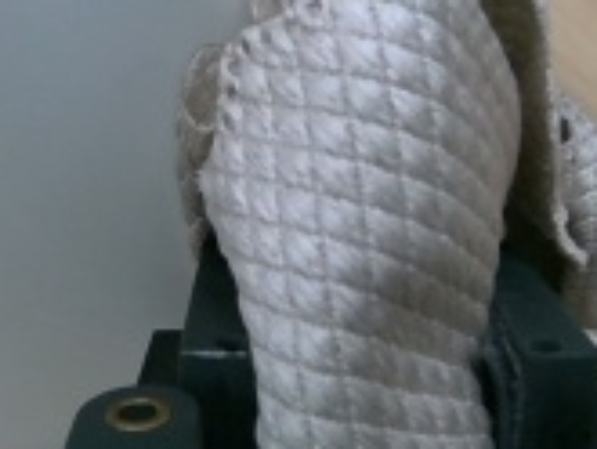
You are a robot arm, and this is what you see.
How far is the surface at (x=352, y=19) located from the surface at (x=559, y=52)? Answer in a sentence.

My estimate is 0.138 metres.

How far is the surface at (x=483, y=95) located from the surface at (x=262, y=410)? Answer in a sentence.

My estimate is 0.037 metres.

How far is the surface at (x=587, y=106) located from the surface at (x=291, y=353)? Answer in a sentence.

My estimate is 0.137 metres.

